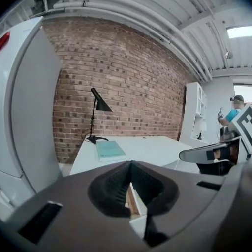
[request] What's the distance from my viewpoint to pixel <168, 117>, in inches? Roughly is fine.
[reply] 48 inches
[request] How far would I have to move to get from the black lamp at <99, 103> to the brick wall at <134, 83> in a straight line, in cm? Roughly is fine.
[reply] 56 centimeters
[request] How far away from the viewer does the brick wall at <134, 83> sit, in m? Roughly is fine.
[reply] 0.87 meters
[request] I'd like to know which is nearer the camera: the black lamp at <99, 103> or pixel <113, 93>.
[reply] The black lamp at <99, 103>
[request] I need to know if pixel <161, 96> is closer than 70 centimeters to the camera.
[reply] No
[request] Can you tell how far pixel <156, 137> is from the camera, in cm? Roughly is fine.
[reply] 104 centimeters
